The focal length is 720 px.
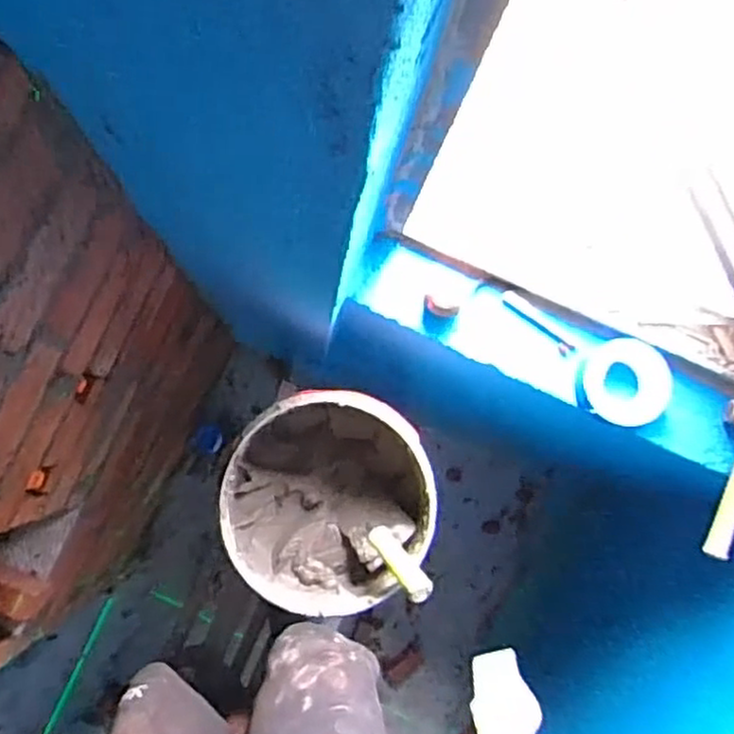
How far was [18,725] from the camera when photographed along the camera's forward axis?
1.960 metres

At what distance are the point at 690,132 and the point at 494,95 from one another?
49.1cm

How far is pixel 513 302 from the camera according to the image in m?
1.145

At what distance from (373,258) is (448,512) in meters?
1.167

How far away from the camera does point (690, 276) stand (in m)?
1.247

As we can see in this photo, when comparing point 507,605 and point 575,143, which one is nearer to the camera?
point 575,143

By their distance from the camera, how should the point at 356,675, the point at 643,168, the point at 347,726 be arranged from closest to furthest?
the point at 347,726 < the point at 356,675 < the point at 643,168

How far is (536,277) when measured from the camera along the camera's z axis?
163.1 cm

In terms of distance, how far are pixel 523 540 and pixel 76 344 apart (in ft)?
4.430

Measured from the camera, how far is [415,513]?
3.715 feet

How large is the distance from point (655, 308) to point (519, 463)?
24.46 inches

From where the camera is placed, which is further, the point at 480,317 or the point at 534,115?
the point at 534,115

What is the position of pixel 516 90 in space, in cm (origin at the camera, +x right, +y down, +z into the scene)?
(30.6, -57.4, 149.8)

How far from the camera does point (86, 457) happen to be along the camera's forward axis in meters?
1.159

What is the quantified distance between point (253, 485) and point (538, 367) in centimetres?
49.3

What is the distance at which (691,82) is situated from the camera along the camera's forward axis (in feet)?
3.735

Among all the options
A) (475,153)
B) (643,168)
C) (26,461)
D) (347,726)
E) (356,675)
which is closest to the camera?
(347,726)

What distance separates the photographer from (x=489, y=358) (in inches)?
45.95

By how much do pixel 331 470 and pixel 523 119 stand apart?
0.860 metres

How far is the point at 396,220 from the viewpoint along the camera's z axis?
107.5 cm

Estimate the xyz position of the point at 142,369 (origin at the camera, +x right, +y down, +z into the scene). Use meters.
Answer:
(-0.400, 0.004, 1.245)

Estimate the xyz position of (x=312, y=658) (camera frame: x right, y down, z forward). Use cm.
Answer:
(-6.7, 34.8, 86.3)

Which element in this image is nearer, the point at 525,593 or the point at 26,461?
the point at 26,461
